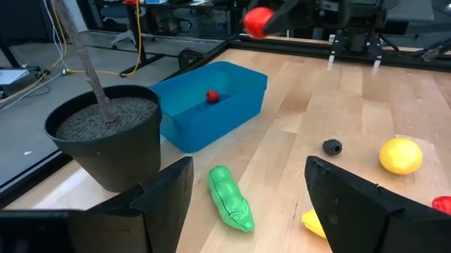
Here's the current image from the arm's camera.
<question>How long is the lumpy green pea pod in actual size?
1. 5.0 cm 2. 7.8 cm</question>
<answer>2</answer>
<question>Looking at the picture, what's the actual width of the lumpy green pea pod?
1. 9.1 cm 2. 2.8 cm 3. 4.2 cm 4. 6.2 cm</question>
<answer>2</answer>
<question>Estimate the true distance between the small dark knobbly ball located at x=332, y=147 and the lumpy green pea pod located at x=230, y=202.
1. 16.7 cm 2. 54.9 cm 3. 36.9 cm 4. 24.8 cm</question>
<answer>1</answer>
